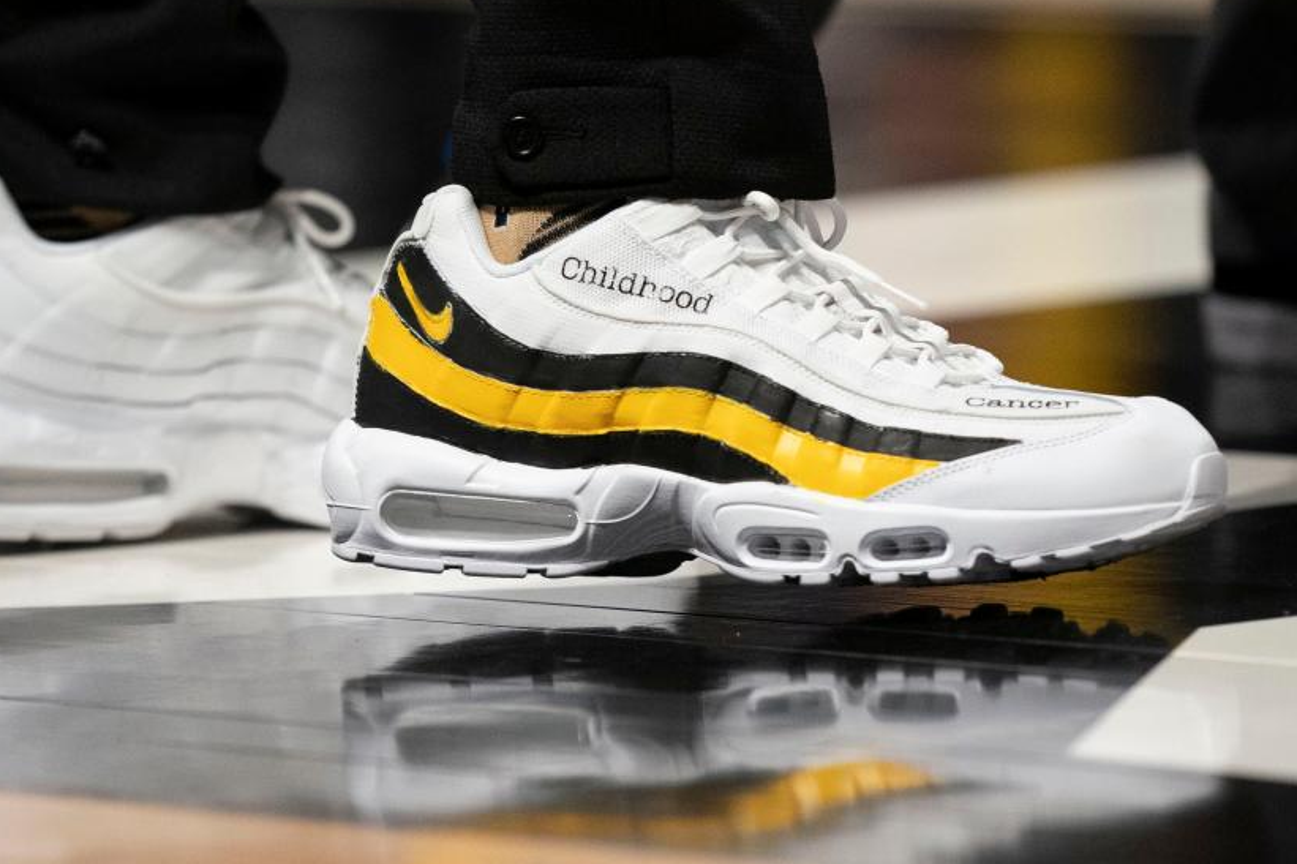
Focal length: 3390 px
How far is point (281, 375) beyond the sock at (534, 226) as seen from the camera?

Roughly 8.8 inches.

Where along the depth axis is the black stripe panel at (659, 373), counting from the camera?

Roughly 45.4 inches.

What's the distance between the black stripe panel at (659, 373) and the sock at (534, 226)?

Roughly 2.7 inches.

Any idea how far the rubber outsole at (710, 523) is from point (691, 76)?

Roughly 6.0 inches.

